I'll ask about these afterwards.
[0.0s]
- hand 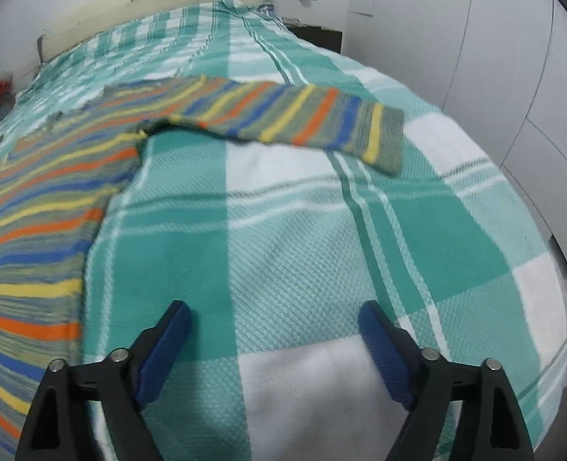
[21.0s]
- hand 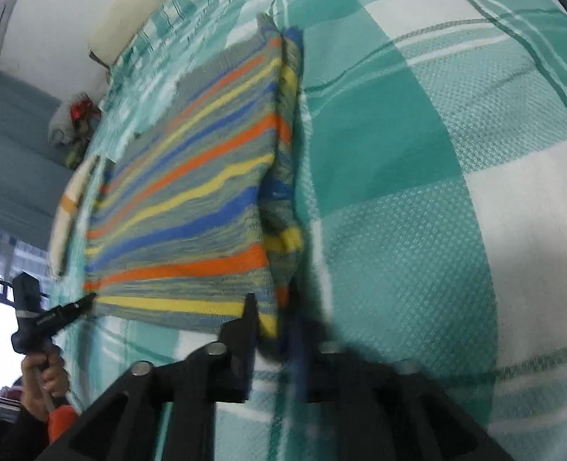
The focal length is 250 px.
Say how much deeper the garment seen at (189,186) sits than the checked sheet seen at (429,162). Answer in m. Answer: 0.081 m.
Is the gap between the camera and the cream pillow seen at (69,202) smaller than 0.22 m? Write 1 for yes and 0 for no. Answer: 0
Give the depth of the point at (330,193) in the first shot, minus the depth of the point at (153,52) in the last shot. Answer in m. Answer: -0.739 m.
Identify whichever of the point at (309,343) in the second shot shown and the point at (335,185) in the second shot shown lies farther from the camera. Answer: The point at (335,185) in the second shot shown.
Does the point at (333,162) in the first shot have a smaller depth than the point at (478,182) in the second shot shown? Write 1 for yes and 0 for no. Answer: 0
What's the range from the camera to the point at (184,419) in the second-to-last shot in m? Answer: 0.079 m.
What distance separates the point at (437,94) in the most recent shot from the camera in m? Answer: 0.086 m.
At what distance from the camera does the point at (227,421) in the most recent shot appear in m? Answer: 0.098 m.
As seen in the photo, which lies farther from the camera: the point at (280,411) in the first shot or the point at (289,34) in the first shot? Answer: The point at (289,34) in the first shot.
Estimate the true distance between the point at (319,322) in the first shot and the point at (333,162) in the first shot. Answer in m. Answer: 0.112 m.
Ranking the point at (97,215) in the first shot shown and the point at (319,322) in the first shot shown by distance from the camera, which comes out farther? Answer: The point at (97,215) in the first shot shown.
